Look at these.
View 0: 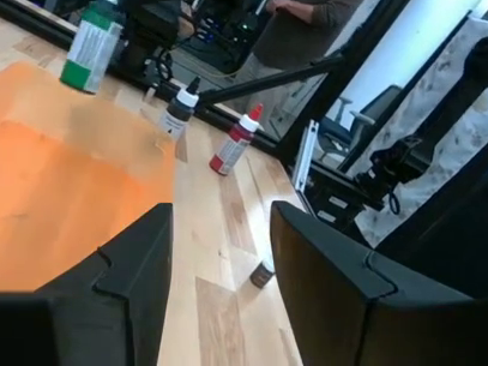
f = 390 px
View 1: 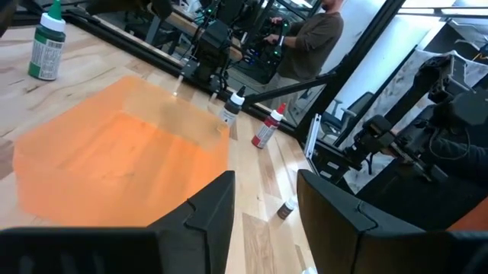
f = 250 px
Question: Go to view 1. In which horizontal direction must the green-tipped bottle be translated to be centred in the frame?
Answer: right

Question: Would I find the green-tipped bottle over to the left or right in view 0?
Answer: left

